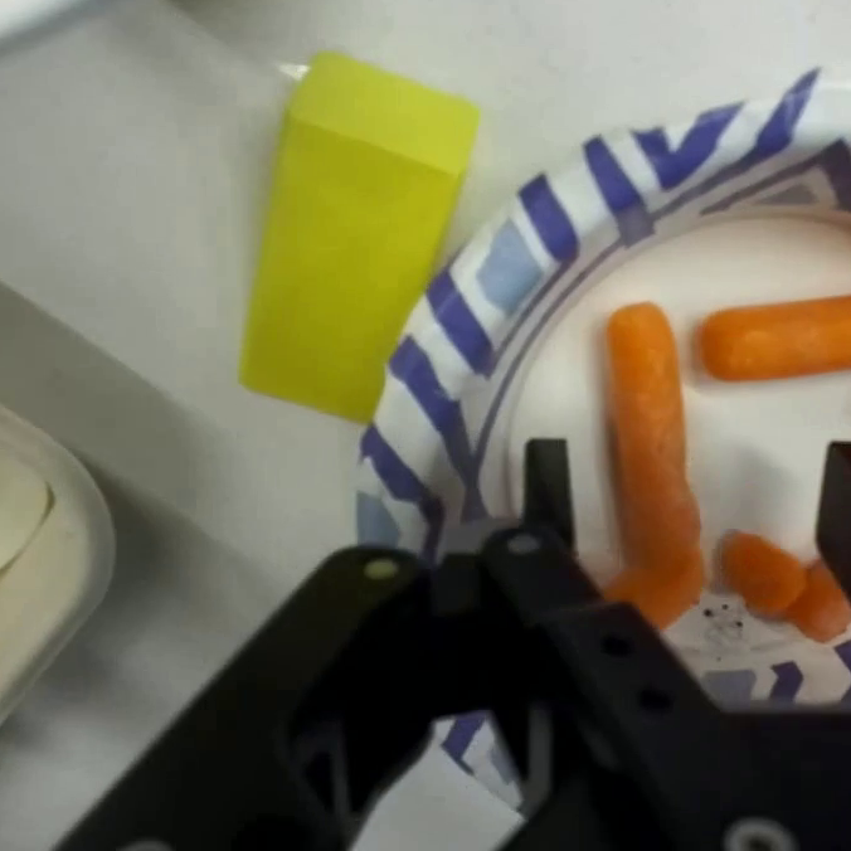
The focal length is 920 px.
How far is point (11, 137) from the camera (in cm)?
16.7
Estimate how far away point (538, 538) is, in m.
0.126
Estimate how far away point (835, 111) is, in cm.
13.5
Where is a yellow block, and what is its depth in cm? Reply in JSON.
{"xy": [375, 141], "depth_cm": 15.2}
